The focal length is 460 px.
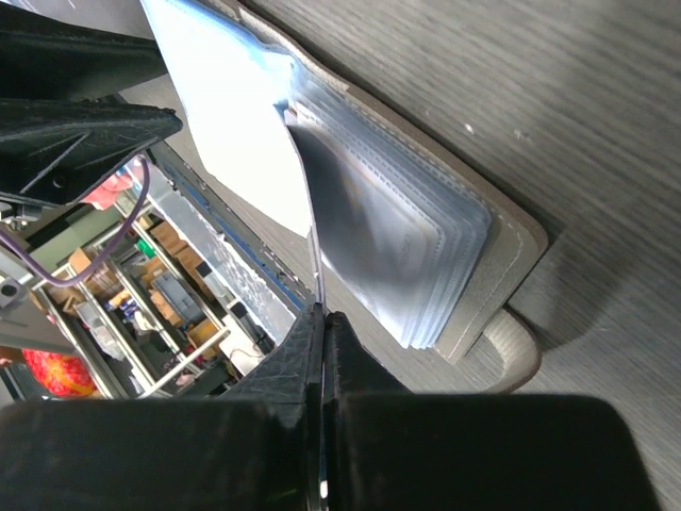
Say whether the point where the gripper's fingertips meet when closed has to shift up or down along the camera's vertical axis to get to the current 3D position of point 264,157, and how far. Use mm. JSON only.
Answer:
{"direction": "up", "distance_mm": 55}

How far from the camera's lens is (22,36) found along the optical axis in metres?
0.18

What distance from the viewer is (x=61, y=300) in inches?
165.95

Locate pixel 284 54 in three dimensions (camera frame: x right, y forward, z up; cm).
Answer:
(-1.5, 12.3, 5.4)

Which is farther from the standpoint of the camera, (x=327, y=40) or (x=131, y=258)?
(x=131, y=258)

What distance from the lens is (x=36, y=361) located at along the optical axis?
12.504ft

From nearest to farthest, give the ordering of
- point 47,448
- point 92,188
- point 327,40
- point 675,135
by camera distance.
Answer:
point 47,448 → point 675,135 → point 327,40 → point 92,188

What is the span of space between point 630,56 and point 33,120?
19.0 cm

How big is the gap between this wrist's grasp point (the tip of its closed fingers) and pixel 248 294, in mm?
518

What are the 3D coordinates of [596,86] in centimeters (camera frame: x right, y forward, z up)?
(3.7, 6.7, 2.4)

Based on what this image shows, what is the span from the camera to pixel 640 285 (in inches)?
3.33

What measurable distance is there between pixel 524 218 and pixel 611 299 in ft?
0.08

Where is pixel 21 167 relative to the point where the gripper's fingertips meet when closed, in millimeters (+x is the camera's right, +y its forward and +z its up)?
(-134, 48, 58)

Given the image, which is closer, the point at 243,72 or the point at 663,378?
the point at 663,378

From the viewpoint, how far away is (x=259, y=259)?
0.40 meters

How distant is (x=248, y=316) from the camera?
0.90 metres

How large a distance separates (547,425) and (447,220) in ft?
0.24

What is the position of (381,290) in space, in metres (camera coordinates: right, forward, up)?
(0.013, 0.151, -0.011)

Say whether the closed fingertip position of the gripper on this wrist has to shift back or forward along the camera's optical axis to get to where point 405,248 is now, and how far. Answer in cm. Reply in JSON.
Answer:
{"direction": "back", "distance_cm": 2.5}

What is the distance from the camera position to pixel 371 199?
0.12m

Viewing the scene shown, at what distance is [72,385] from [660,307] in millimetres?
4487

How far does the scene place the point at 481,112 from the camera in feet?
0.29

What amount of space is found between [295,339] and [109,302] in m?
4.55

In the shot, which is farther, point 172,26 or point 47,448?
point 172,26

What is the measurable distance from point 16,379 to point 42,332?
12.325ft

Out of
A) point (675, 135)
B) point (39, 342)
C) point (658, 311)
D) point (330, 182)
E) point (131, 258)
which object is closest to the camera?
point (675, 135)

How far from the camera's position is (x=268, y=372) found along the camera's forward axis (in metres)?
0.09
